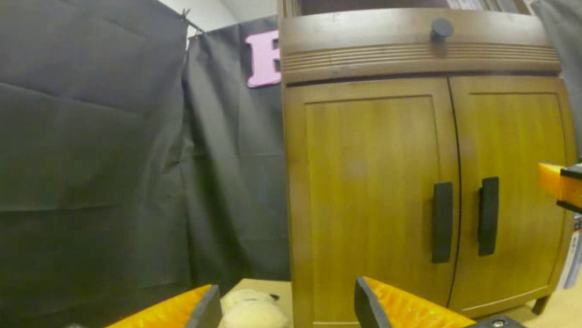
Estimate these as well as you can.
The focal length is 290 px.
Prompt: Distance to the surface at (215, 54) exceeds distance to the surface at (461, 98) by how much in cm? A rough figure will do. Tell me briefly.
Response: Depth difference is 82 cm.

Prompt: Which of these is closer to the viewer: the surface at (243, 168) or the surface at (405, 106)? Tell me briefly.
Response: That would be the surface at (405, 106).

Prompt: Find out if the surface at (157, 48) is farther than 220 cm from the camera
Yes or no?
Response: No

Prompt: Tell me how far it is between the surface at (307, 246) and the surface at (263, 42). I need it in cm. A rough figure will do. Tell me briefly.
Response: Approximately 116 cm.

Prompt: Which sits in front relative to the camera, the surface at (307, 246) or the surface at (263, 42)? Tell me briefly.
Response: The surface at (307, 246) is closest.

Prompt: I need the actual distance from the surface at (215, 54) to the surface at (405, 106), not the on-screen one. I need it in cm. A rough figure will do. Tell me briefly.
Response: Just about 110 cm.

